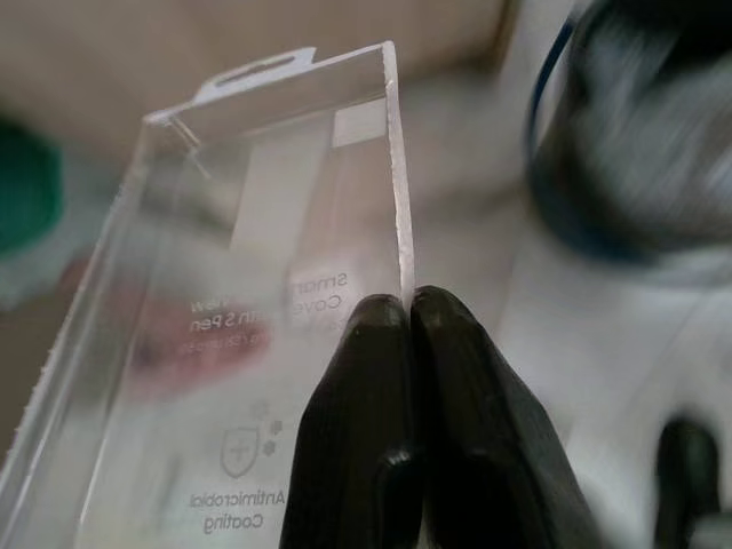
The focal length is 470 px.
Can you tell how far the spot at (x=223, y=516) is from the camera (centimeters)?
11.0 cm
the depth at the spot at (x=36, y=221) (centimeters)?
83.8 cm
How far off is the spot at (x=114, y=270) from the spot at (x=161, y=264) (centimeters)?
1.4 cm
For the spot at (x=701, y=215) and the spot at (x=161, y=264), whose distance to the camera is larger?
The spot at (x=701, y=215)
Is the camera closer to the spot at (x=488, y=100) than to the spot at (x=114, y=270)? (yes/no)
No
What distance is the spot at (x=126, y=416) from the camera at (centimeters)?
13.4 cm
